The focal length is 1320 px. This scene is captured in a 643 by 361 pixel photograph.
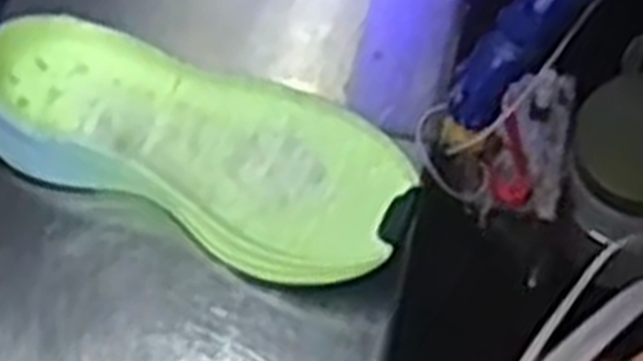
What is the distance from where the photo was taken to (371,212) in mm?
596

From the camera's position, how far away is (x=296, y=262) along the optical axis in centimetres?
59.7

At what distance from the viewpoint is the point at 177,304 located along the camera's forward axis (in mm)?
620

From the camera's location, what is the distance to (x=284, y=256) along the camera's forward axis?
601 millimetres

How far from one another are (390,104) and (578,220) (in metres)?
0.136

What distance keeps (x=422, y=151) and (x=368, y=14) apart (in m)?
0.089

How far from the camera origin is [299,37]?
0.692m

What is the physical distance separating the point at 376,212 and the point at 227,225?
0.234ft

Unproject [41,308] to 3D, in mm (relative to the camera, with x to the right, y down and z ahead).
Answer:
(-133, 61, 623)

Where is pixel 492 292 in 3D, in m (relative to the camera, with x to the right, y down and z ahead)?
(0.109, 0.071, 0.851)

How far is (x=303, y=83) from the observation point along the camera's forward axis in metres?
0.674

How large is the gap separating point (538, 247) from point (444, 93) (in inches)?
5.14

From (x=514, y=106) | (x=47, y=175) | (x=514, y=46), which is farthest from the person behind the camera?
(x=514, y=106)

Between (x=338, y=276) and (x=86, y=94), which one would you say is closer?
(x=338, y=276)

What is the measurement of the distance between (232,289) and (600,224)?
21.7cm

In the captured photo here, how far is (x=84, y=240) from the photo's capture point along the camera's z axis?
637mm

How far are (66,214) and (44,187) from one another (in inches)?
0.73

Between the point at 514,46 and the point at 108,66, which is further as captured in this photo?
the point at 108,66

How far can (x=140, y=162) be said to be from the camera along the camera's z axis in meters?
0.616

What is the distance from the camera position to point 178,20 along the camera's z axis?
692 mm

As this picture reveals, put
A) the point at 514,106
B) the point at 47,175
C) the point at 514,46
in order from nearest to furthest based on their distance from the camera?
the point at 514,46, the point at 47,175, the point at 514,106

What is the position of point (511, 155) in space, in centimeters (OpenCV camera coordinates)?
(10.2, -1.4, 71.9)
